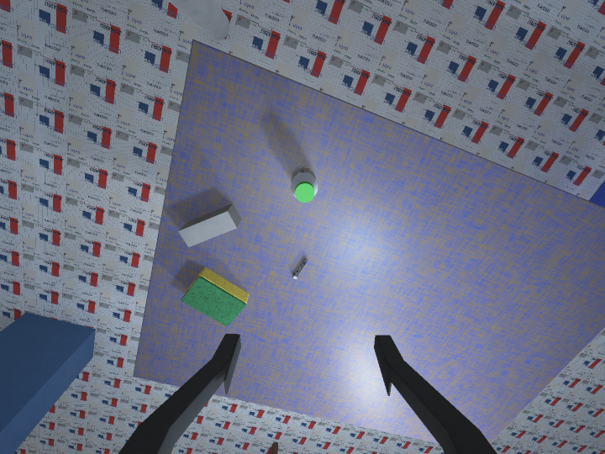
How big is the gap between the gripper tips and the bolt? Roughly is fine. 43cm
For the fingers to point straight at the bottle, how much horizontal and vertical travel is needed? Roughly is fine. 1cm to the left, 3cm up
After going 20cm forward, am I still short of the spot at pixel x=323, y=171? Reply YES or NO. YES
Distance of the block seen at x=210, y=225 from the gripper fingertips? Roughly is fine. 39cm
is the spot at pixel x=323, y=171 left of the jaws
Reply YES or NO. NO
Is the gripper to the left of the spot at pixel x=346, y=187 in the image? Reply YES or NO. YES
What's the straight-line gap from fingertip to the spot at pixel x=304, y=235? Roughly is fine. 41cm
